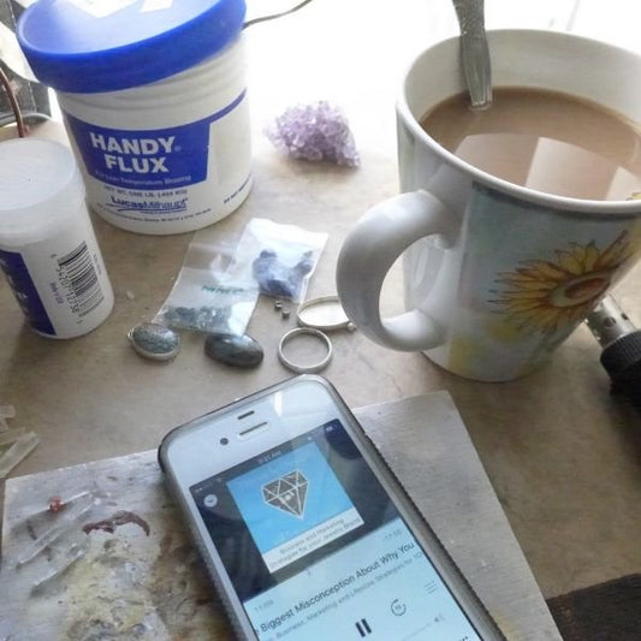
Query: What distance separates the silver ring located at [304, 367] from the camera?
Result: ~39.1 centimetres
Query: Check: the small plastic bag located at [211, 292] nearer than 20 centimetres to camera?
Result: no
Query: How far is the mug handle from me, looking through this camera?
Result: ~32.9 centimetres
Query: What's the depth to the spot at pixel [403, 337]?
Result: ~36.5 centimetres
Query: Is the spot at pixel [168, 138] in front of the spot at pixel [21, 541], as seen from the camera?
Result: no
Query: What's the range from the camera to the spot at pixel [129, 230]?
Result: ~43.5 centimetres
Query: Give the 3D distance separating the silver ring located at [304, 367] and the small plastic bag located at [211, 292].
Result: ~4.9 centimetres
